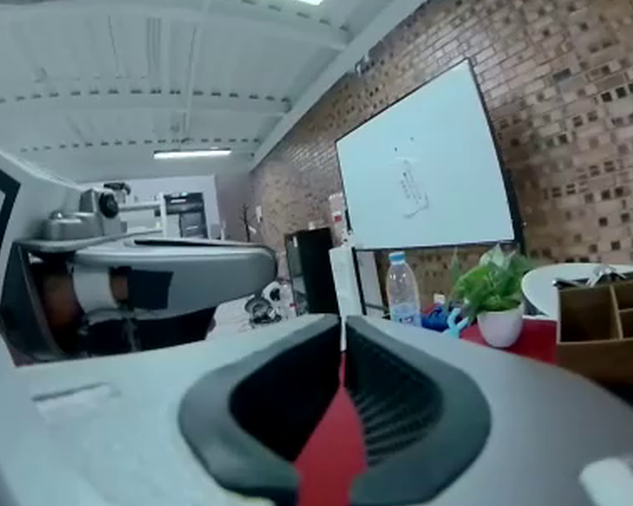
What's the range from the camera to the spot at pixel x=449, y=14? 3.3 feet.
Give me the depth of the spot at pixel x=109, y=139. 11.0 feet.
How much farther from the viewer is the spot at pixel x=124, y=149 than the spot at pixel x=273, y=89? 2.8 feet.
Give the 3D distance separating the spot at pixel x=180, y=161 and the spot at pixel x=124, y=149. 3.5 feet.
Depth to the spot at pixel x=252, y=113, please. 10.2 feet.
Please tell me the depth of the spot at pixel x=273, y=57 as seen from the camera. 7.3 feet.
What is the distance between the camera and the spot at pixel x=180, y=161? 14.6 feet.
